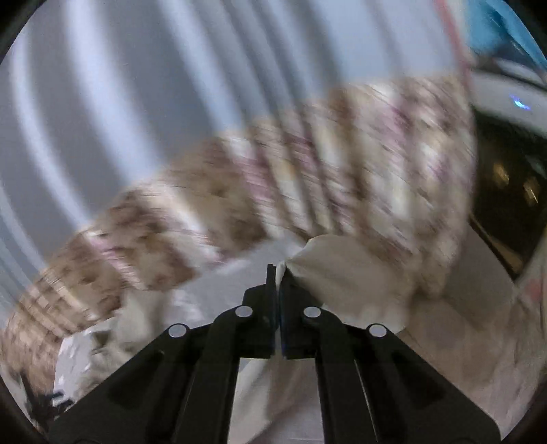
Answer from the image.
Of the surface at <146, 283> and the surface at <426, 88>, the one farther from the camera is the surface at <146, 283>.
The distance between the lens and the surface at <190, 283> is 46 cm.
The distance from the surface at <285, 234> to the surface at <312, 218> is 11 cm.
